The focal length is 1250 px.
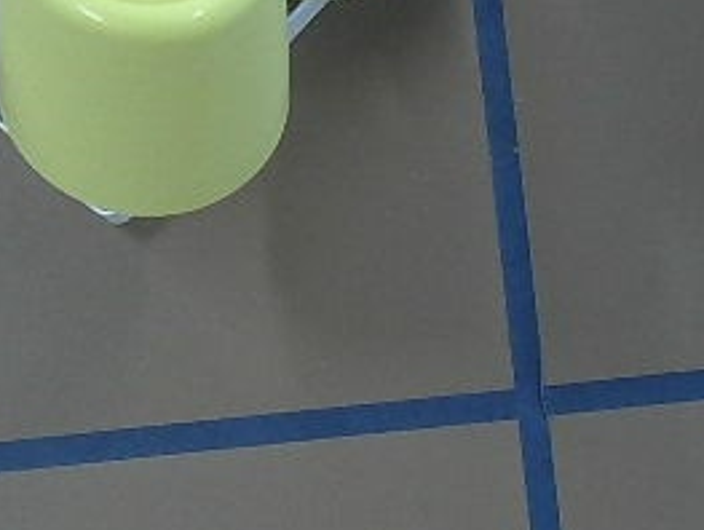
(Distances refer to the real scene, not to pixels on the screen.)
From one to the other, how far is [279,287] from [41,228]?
0.264ft

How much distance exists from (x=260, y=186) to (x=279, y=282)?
0.033 m

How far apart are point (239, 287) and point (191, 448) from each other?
54 millimetres

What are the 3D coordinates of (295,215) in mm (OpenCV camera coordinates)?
(-18, -16, 414)

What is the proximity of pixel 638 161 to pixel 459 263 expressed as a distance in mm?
68

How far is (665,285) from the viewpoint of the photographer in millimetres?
402

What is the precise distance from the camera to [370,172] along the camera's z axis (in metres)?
0.415

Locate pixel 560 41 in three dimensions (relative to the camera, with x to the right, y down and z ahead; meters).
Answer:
(0.070, -0.074, 0.418)

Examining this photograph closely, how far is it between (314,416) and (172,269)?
67mm

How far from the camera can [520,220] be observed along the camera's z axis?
0.409 metres

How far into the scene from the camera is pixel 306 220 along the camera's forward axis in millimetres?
414

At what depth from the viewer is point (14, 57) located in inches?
11.52

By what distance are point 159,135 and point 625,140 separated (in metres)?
0.179

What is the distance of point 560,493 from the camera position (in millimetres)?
393

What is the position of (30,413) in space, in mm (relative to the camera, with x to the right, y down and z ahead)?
(-103, 48, 410)

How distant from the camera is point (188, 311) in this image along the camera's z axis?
41.2 centimetres

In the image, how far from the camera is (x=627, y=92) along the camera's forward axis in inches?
16.27

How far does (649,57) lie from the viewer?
415 mm
